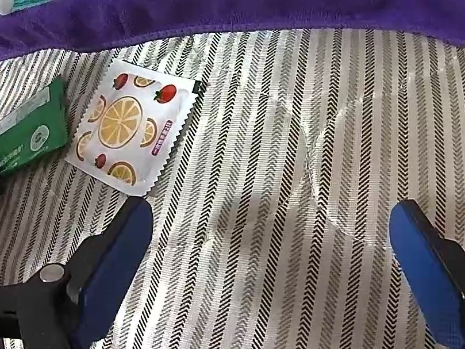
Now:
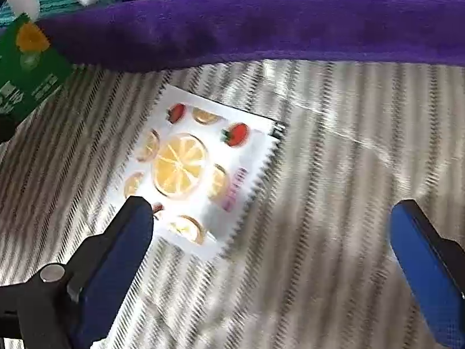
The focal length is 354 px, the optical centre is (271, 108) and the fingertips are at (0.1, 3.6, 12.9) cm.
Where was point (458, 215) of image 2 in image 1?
[358, 156]
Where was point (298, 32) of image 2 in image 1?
[217, 6]
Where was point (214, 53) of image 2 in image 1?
[152, 30]
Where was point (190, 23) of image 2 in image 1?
[132, 6]
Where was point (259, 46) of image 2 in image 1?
[188, 21]
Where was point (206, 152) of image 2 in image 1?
[141, 109]
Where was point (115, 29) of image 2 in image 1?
[72, 15]
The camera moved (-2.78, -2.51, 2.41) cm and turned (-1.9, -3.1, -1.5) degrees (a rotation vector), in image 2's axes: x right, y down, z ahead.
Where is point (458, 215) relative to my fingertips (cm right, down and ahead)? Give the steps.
Match in image 1: (358, 156)
Lens distortion: too large to triangulate
Depth by eye ≈ 11.6 cm
Right of the camera ≈ 7.1 cm
Down from the camera ≈ 4.1 cm
From the fingertips = (right, down, depth) − fingertips = (7.1, 4.1, 11.6) − (0.1, 3.6, 12.9) = (7.0, 0.5, -1.3) cm
Between the fingers? no
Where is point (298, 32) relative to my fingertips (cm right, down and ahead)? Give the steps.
Match in image 1: (217, 6)
Lens distortion: small
With the camera's turn undone = (217, 6) rotated by (1.9, 3.1, 1.5) degrees = (239, -7)
Disparity in x = 239 − 298 = -59 px
Pixels from centre = 239 − 271 = -32 px
Depth = (focal length × move right − pixels from centre × move ahead) / disparity = (354 × (-2.78) − (-32) × 2.41) / (-59) = (-984.12 − (-77.12)) / (-59) = -907 / (-59) = 15.4 cm
Right of the camera = (x − centre x) × depth / focal length = (298 − 271) × 15.4 / 354 = 1.2 cm
Down from the camera = (y − centre y) × depth / focal length = (32 − 108) × 15.4 / 354 = -3.3 cm
From the fingertips = (right, down, depth) − fingertips = (1.2, -3.3, 15.4) − (0.1, 3.6, 12.9) = (1.1, -6.9, 2.5) cm
Between the fingers? no
